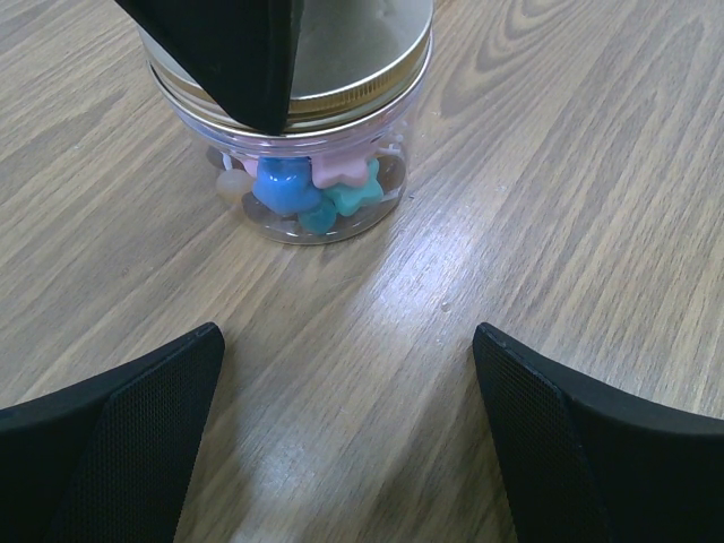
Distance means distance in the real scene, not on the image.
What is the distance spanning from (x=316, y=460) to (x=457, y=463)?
0.044 m

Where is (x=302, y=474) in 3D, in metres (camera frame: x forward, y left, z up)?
(0.137, 0.019, -0.061)

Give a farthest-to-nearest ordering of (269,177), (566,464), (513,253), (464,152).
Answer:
(464,152) > (513,253) > (269,177) > (566,464)

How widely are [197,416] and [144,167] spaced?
114 mm

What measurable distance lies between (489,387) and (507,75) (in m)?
0.155

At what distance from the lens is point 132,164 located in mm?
186

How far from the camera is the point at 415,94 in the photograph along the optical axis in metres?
0.127

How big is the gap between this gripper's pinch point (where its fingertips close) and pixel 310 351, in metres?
0.015

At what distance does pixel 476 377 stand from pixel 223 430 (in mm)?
85

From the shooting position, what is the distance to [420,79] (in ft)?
0.413

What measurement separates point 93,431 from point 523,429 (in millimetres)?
91

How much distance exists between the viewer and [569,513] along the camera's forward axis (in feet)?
0.268

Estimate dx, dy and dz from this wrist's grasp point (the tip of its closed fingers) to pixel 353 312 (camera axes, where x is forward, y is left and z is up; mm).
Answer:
(10, -2, 6)

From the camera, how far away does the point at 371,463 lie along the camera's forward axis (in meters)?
0.138

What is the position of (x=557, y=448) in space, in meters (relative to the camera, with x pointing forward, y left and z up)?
(0.087, -0.038, -0.034)

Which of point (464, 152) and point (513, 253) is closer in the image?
point (513, 253)

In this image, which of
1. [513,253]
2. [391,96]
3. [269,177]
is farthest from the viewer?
[513,253]

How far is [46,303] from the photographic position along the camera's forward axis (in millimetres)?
159

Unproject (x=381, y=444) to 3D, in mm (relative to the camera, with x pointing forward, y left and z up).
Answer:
(141, -5, -53)

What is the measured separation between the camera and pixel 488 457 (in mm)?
139

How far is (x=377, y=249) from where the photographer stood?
0.559 ft

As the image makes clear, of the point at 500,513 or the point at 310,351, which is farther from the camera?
the point at 310,351

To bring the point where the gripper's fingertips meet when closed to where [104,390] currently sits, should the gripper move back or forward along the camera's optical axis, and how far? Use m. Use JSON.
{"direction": "back", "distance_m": 0.060}

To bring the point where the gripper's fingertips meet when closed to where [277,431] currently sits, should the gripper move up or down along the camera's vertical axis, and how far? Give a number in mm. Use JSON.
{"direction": "down", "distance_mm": 31}

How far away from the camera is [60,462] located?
71 millimetres

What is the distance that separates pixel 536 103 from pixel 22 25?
25.9cm
